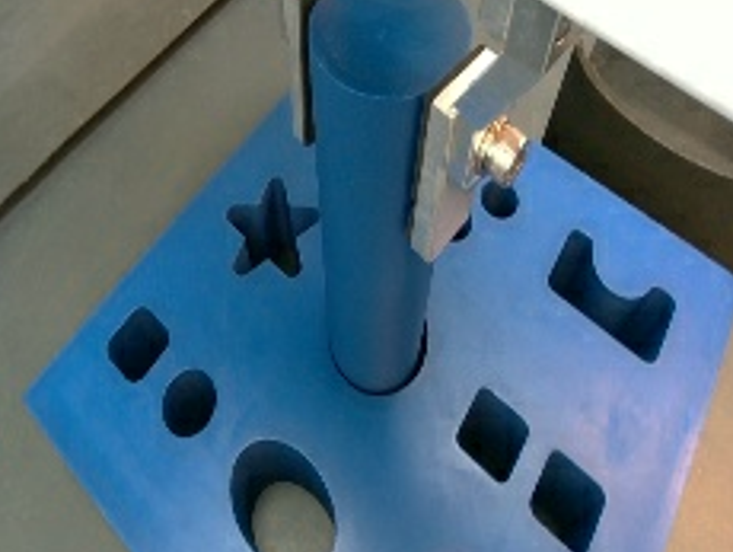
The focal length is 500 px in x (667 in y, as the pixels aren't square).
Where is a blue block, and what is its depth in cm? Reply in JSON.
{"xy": [521, 492], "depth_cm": 19.0}
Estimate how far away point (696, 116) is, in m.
0.319
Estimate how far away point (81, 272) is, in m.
0.297
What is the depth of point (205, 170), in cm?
32.7
